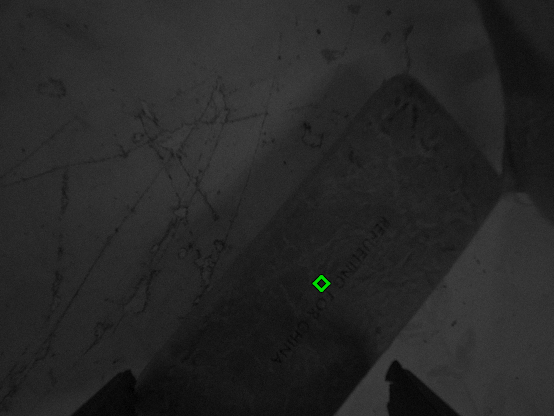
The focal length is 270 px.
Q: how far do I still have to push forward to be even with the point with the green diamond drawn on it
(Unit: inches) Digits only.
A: 0.8
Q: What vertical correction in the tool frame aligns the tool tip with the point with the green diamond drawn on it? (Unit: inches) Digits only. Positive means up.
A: 1.1
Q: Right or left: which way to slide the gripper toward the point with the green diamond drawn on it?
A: right
